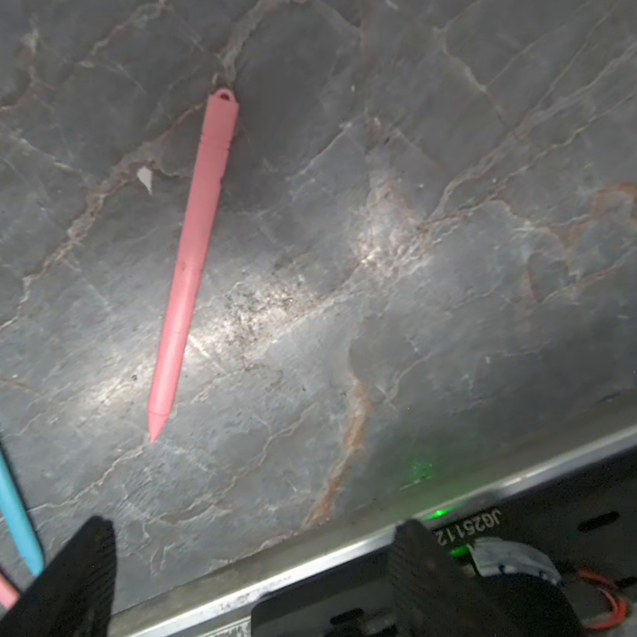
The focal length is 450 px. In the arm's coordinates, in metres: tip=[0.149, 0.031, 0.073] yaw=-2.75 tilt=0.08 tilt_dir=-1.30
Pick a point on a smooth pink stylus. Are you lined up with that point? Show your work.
Smooth pink stylus: pixel (223, 107)
Where the gripper would land: (267, 353)
Error right in the image ≈ -0.013 m
Error up in the image ≈ 0.079 m
Image right, in the arm's axes = (cos(yaw), sin(yaw)) = (cos(-2.75), sin(-2.75)) = (-0.924, -0.382)
Image up, in the arm's axes = (-sin(yaw), cos(yaw)) = (0.382, -0.924)
Move = error right × image right + error up × image up = -0.013 × (-0.924, -0.382) + 0.079 × (0.382, -0.924) = (0.042, -0.068) m
New position = tip + move = (0.149, 0.031) + (0.042, -0.068) = (0.191, -0.037) m
Distance to move = √(0.042² + (-0.068)²) = 0.080 m
Lined up (within 0.02 m)? 0.080 ≥ 0.02, so no
